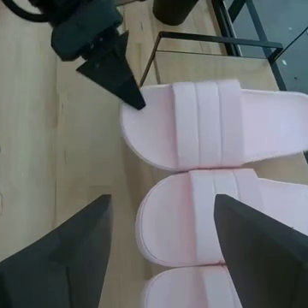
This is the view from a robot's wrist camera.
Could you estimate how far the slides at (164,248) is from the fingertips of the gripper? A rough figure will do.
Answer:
Approximately 17 cm
